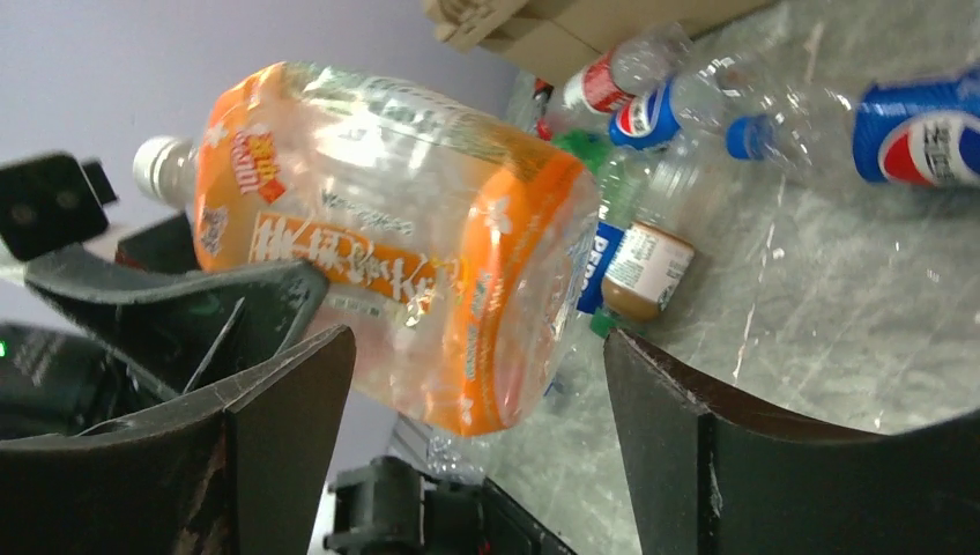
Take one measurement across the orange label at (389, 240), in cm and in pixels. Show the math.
Real size: about 14.6 cm
Edge pixels: (195, 157), (568, 317)
Size in the image = sqrt((568 - 195)^2 + (317 - 157)^2) = 406 px
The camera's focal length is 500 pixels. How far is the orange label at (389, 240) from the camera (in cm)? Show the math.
Distance = focal length * real size / size in the image = 500 * 14.6 / 406 = 18.0 cm
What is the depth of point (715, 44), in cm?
44.5
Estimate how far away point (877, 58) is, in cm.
31.6
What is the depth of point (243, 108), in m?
0.17
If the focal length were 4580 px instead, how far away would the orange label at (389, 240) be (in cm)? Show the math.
Distance = focal length * real size / size in the image = 4580 * 14.6 / 406 = 164.7 cm
